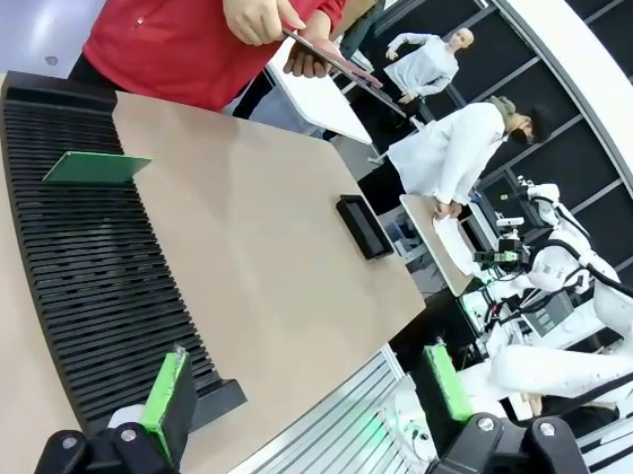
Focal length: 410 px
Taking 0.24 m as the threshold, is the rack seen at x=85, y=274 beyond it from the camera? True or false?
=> True
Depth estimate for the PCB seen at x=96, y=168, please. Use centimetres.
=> 42.2 cm
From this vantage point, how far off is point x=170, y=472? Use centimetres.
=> 7.7 cm
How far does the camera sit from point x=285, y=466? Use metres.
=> 0.648 m
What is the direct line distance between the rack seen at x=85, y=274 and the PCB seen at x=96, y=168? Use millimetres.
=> 126 mm
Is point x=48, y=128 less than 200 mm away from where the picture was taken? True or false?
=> False
